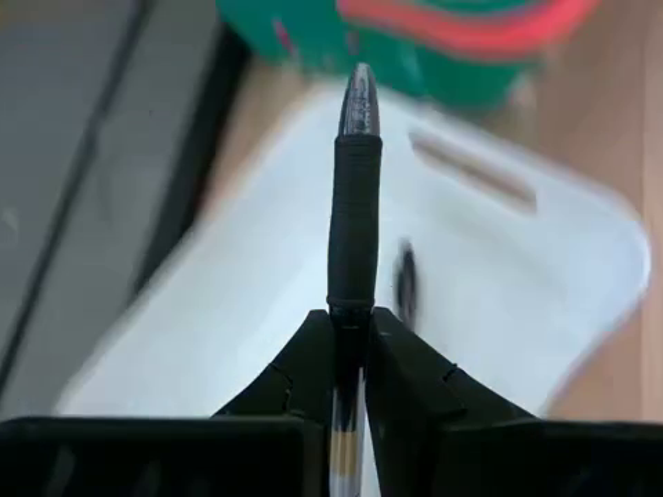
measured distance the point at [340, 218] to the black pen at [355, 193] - 6 millimetres.
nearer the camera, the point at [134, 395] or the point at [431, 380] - The point at [431, 380].
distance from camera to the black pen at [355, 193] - 99 millimetres.
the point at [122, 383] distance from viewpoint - 189 millimetres.
